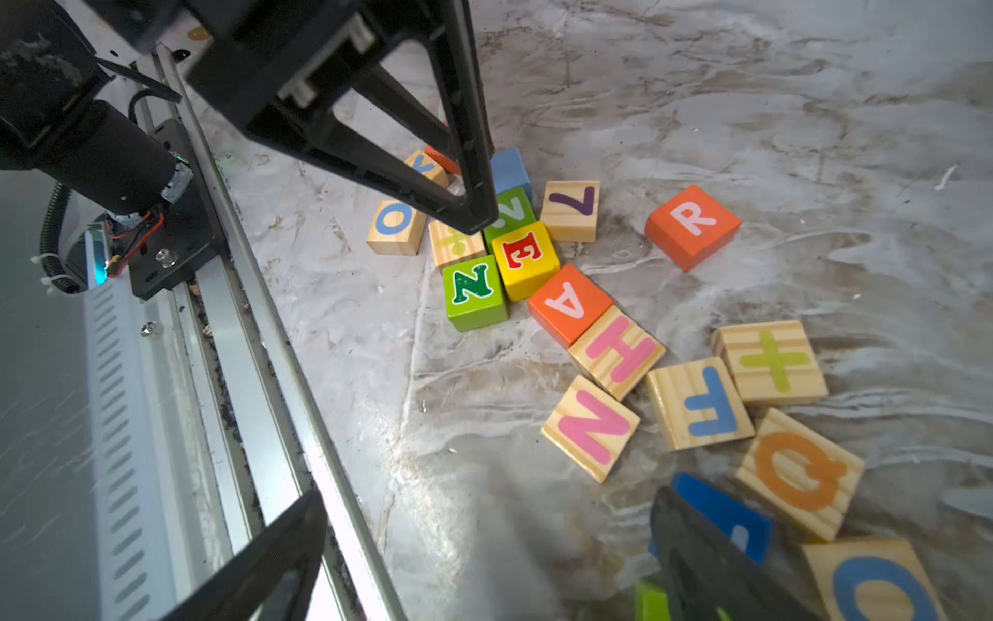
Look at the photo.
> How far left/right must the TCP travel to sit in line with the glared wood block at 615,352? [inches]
Right 2.1 inches
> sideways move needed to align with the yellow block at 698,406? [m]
Right 0.081 metres
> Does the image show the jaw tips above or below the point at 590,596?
Above
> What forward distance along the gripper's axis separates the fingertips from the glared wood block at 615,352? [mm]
66 millimetres
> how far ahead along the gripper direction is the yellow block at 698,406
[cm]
4.4 centimetres
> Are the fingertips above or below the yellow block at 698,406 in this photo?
Below
